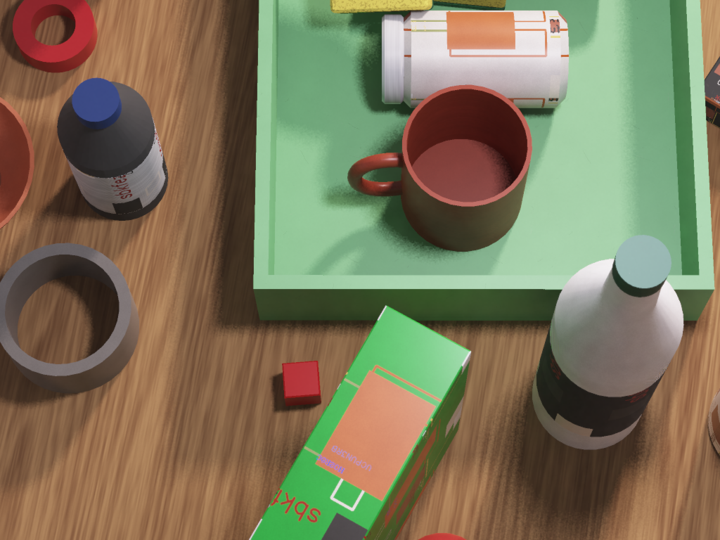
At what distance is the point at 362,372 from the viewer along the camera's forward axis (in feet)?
3.814

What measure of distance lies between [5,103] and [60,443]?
0.239m

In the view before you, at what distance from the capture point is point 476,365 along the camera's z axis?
4.517 feet

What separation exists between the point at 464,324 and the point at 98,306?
9.94 inches

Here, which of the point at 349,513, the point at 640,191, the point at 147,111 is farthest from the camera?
the point at 640,191

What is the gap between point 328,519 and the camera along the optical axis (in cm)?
113.7

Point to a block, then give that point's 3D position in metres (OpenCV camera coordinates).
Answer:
(301, 383), at (-0.039, 0.076, 1.349)

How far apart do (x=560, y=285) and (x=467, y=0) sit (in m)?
0.242

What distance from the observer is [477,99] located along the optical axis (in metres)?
1.346

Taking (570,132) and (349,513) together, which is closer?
(349,513)

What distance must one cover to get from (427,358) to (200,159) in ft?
1.069

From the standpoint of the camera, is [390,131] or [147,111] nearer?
[147,111]

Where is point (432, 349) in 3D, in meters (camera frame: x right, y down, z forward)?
(0.042, 0.046, 1.166)

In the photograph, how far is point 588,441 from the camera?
4.375 feet

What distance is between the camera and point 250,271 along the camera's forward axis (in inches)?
55.06

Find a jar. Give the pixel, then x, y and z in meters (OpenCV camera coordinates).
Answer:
(476, 55), at (0.079, -0.146, 1.371)

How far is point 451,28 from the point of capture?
4.515ft

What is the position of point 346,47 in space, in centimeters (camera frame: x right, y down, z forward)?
(-1.0, -15.9, 144.4)

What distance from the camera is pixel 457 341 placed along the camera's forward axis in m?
1.382
